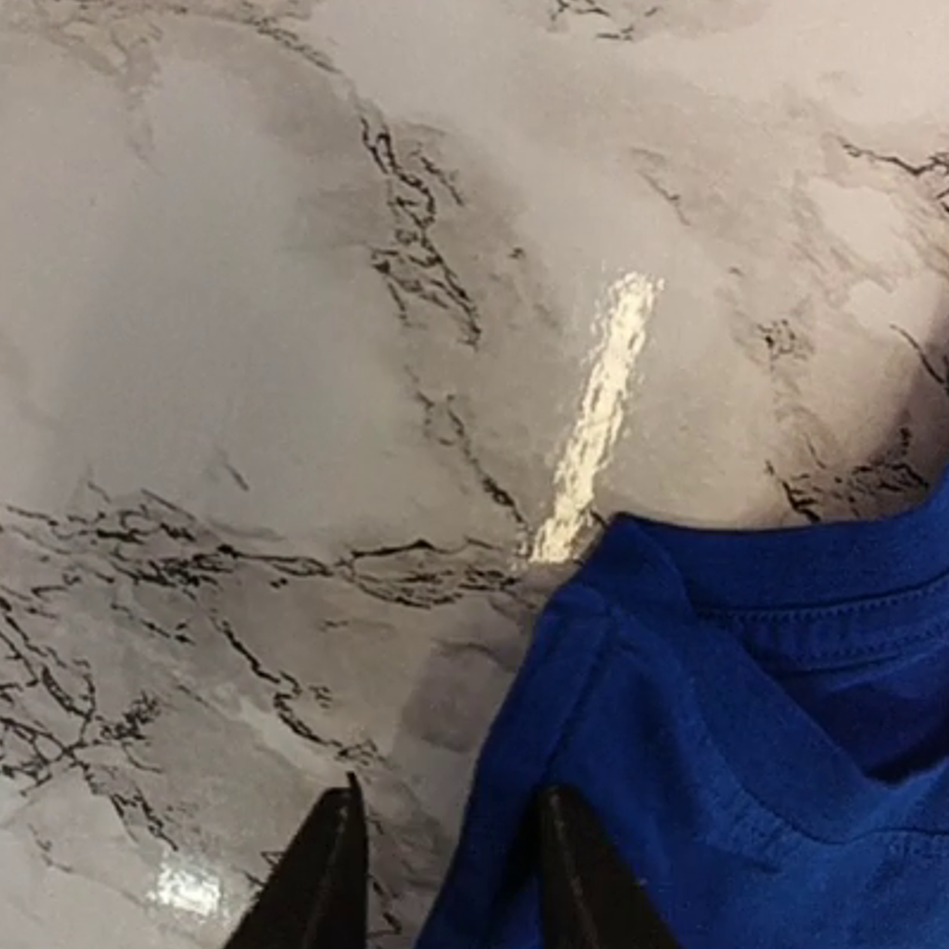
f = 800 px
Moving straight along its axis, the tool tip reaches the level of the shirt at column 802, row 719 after 2 centimetres.
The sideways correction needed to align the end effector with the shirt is 6 centimetres right.
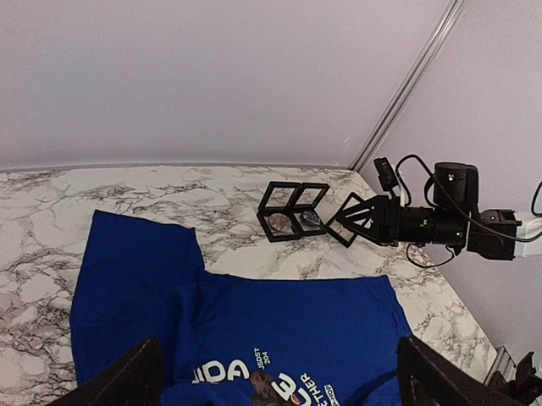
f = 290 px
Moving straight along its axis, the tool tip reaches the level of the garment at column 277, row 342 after 19 centimetres.
